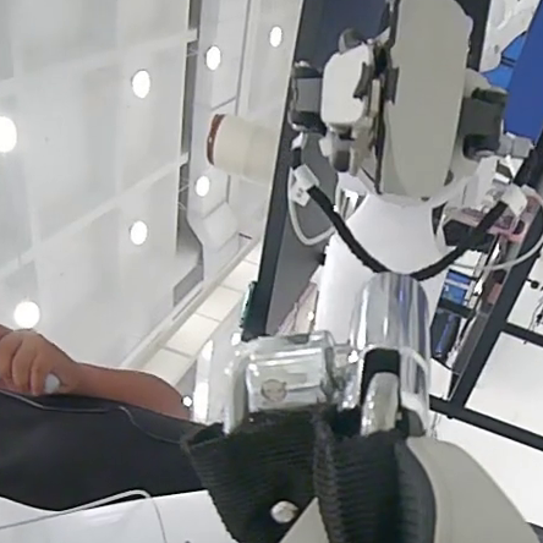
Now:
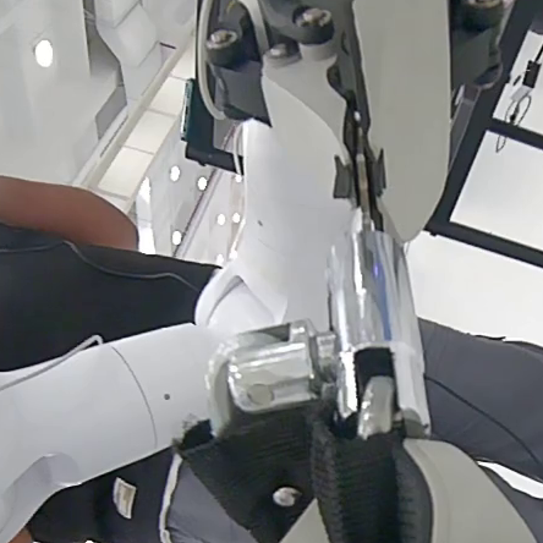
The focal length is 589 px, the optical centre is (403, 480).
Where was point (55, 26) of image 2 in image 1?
[152, 212]
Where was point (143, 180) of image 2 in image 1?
[207, 342]
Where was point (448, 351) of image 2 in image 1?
hidden
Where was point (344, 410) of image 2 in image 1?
moved
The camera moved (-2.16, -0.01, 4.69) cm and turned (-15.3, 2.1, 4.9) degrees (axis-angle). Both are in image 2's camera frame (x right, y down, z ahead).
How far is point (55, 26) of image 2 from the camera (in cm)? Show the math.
Match in image 1: (152, 212)
Lens distortion: too large to triangulate
Depth by eye ~ 403.8 cm
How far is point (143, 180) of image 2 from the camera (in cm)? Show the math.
Match in image 1: (207, 342)
Lens distortion: too large to triangulate
Depth by eye ~ 424.7 cm
